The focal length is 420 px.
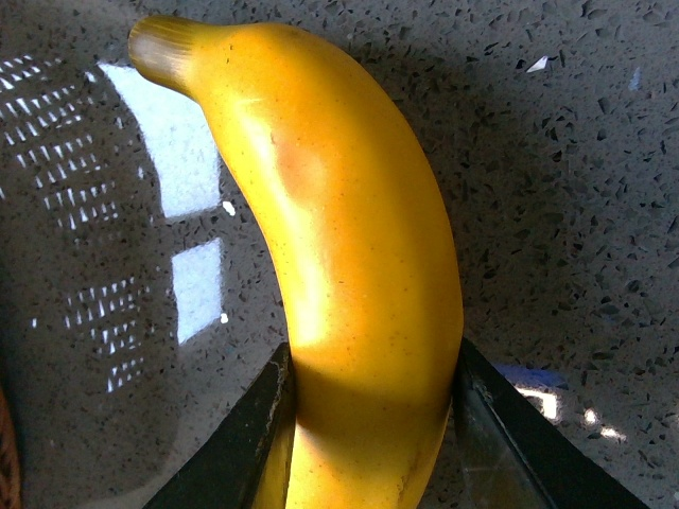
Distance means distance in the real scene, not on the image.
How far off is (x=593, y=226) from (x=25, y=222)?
0.191 metres

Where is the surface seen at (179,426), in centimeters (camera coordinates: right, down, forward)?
(-6.2, 6.4, 16.1)

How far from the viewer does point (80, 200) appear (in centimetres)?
14.9

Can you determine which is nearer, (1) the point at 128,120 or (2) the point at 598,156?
(2) the point at 598,156

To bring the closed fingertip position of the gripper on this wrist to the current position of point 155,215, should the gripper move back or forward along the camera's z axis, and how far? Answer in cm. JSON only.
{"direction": "forward", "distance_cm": 4.0}

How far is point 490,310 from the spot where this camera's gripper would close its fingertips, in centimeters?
3.6

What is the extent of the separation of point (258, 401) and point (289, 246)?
3.0 centimetres

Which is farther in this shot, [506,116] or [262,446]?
[506,116]

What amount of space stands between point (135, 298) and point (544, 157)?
0.457ft

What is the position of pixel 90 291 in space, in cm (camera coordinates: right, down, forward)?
(-9.4, 1.2, 15.8)

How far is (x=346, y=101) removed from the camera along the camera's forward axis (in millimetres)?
80

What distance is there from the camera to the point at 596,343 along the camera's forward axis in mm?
107

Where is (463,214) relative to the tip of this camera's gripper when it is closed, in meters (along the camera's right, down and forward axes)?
(0.024, -0.034, 0.009)

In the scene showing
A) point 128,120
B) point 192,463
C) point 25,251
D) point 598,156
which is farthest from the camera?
point 25,251

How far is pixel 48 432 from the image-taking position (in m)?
0.188

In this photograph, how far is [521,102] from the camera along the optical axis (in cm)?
9.9

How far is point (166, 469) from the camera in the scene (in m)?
0.170

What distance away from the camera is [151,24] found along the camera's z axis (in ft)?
0.330

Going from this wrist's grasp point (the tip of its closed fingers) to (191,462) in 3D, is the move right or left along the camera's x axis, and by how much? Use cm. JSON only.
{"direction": "left", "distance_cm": 3.1}

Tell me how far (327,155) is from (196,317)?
9.2 centimetres

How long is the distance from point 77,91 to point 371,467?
14.5cm

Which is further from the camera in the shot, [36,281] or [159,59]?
[36,281]

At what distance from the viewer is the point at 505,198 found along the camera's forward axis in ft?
0.346

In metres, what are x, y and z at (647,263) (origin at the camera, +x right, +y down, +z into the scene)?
(0.073, 0.001, 0.099)

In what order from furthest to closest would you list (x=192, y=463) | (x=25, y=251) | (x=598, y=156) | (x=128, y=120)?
(x=25, y=251) > (x=128, y=120) > (x=598, y=156) > (x=192, y=463)

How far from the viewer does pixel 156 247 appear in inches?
5.66

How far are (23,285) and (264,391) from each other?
14.5 centimetres
